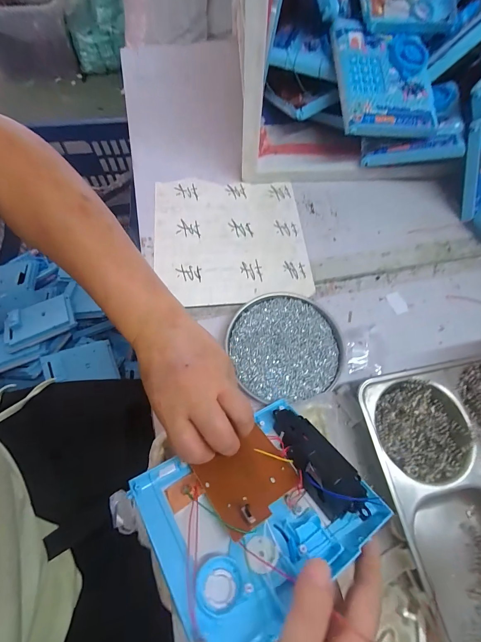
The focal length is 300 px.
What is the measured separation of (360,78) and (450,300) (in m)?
0.32

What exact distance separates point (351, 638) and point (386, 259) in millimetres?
397

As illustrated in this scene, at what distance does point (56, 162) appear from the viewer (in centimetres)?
26.6

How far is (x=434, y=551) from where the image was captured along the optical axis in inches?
11.73

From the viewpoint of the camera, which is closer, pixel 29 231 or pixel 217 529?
pixel 217 529

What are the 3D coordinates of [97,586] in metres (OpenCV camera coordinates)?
(-0.150, 0.278, 0.318)

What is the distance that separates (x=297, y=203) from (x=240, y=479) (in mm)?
383

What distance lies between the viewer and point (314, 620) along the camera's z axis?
171 mm

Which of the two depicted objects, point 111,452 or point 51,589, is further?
point 111,452

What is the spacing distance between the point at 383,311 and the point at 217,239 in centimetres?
24.9

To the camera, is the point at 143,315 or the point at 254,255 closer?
the point at 143,315

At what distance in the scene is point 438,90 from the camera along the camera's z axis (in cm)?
42.9

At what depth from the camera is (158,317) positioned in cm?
27.3

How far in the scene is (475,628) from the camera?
27.4cm

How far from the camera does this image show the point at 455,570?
292 millimetres

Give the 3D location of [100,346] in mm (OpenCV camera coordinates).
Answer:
(-373, 67, 808)

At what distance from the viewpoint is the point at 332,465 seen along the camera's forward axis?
0.26m

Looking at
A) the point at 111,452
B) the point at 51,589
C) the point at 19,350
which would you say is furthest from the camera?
the point at 19,350

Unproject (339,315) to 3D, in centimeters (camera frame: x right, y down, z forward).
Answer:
(13.0, -0.7, 39.8)

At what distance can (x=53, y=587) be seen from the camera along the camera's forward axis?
311mm

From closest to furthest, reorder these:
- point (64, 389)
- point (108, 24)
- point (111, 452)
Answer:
point (111, 452) < point (64, 389) < point (108, 24)

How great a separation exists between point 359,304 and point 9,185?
0.39 m

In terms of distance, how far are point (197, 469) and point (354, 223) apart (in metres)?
0.40
